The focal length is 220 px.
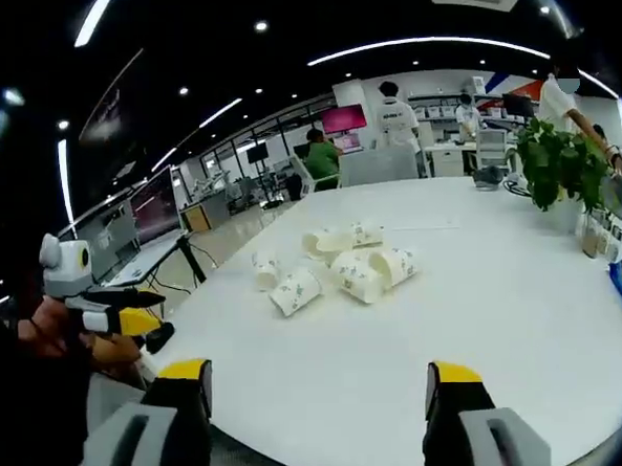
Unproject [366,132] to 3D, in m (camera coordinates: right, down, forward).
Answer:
(1.093, -2.060, 4.033)

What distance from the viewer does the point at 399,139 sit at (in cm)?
208.3

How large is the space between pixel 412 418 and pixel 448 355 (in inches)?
3.89

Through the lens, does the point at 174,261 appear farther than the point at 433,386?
Yes

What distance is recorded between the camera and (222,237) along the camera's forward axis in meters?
3.835

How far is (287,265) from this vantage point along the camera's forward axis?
0.572m

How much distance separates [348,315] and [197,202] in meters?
5.052

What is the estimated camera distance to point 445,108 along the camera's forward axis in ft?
10.931

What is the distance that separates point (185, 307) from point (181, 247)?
1.132 ft

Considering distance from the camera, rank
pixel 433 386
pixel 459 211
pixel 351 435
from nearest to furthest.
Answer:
1. pixel 433 386
2. pixel 351 435
3. pixel 459 211

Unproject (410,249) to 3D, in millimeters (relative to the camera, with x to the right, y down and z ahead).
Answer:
(183, 28, 376)

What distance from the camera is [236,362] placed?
0.308 metres

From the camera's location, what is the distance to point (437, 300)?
308 millimetres

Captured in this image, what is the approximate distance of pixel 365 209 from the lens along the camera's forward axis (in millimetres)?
786

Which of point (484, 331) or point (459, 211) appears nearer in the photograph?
point (484, 331)

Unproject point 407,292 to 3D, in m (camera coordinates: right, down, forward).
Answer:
(0.170, 0.103, 0.351)

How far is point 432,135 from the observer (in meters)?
2.371

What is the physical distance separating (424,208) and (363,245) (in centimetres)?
28.4

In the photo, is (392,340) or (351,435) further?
(392,340)

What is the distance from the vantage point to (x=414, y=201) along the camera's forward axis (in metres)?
0.745

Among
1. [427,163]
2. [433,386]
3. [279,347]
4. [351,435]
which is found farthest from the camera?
[427,163]

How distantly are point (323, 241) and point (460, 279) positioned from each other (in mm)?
277

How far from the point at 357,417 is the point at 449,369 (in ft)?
0.593
